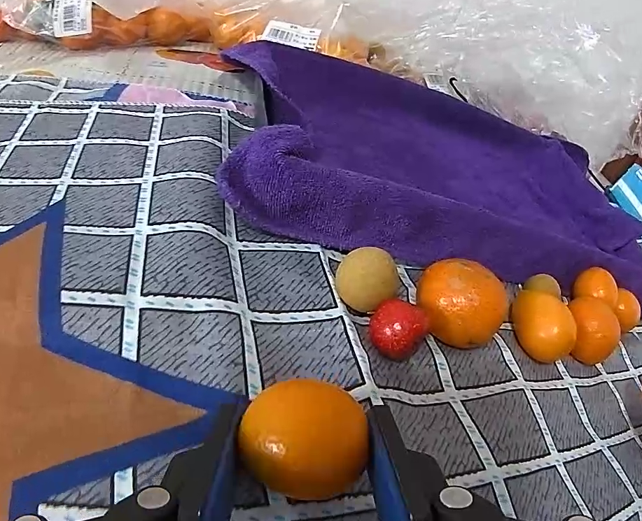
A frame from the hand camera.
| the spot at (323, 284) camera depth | 7.1in |
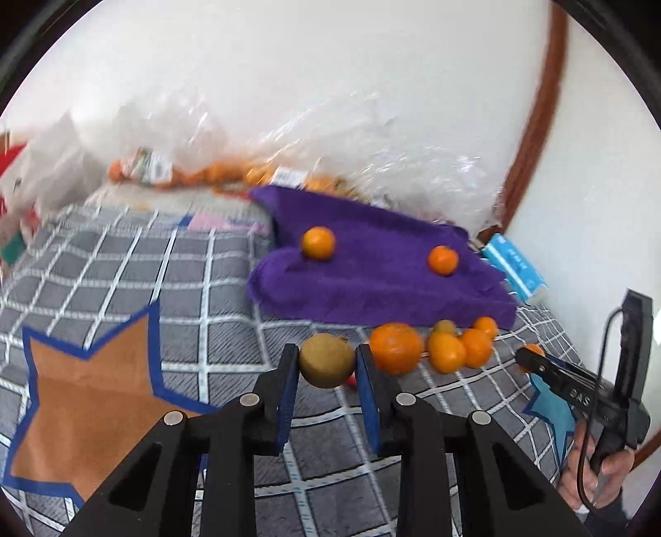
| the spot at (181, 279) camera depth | 7.2in |
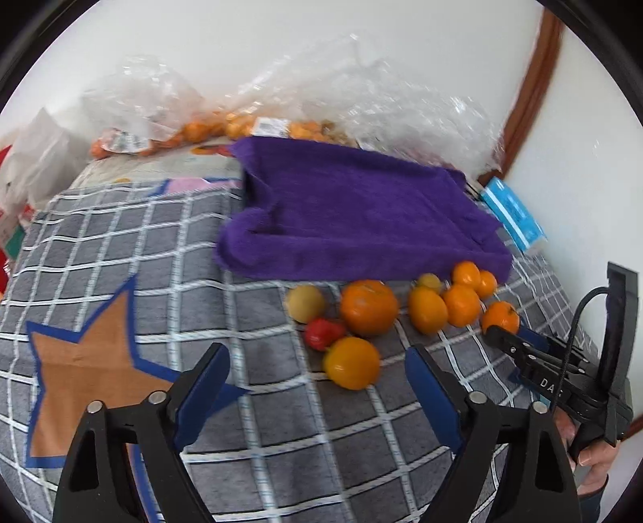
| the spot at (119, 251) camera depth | 6.5in |
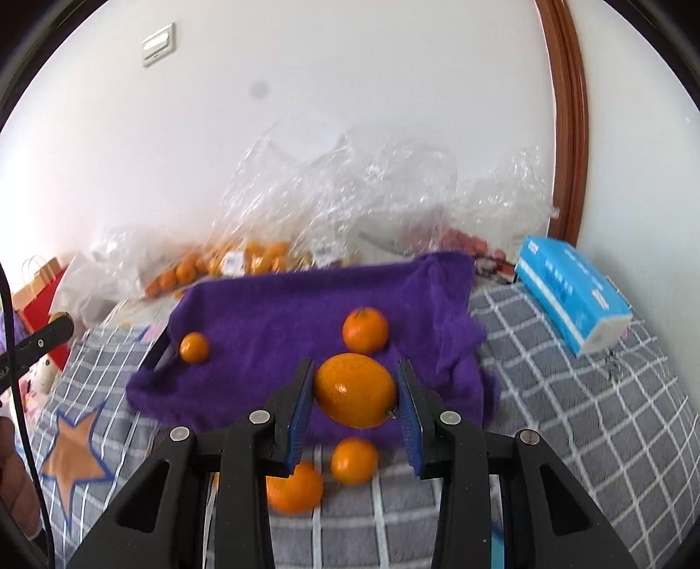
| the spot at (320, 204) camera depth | 14.9in |
